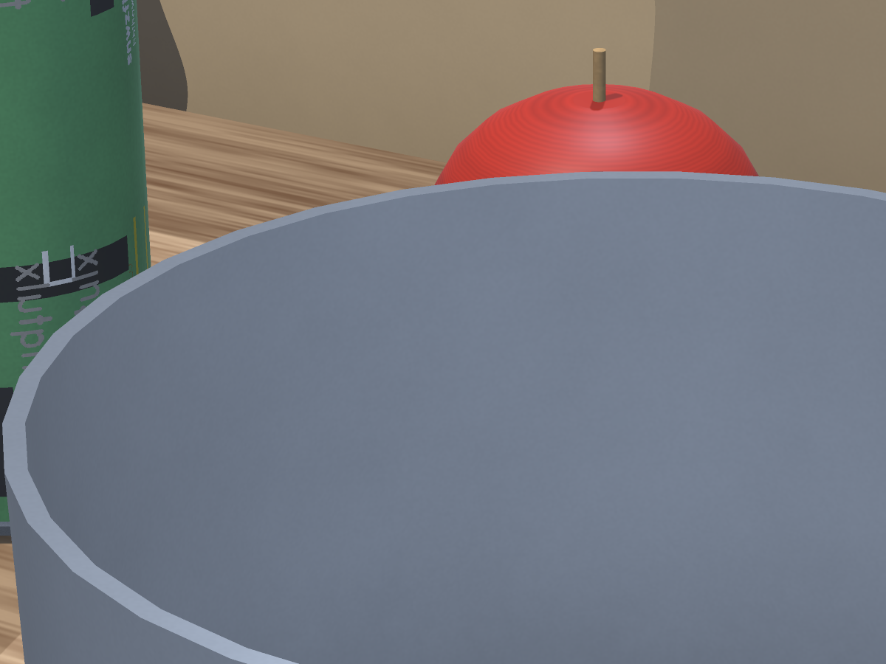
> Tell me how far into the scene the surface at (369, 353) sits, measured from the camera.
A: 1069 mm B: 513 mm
B: 513 mm
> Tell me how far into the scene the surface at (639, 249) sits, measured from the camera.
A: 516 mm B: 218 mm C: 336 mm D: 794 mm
A: 516 mm
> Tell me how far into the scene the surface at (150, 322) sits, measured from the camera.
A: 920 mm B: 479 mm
B: 479 mm
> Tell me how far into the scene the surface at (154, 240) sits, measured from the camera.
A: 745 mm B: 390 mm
A: 745 mm
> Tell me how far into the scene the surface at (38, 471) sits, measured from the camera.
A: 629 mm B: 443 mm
B: 443 mm
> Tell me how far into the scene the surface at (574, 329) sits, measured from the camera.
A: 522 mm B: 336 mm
A: 522 mm
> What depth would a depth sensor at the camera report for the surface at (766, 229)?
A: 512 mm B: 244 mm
A: 512 mm
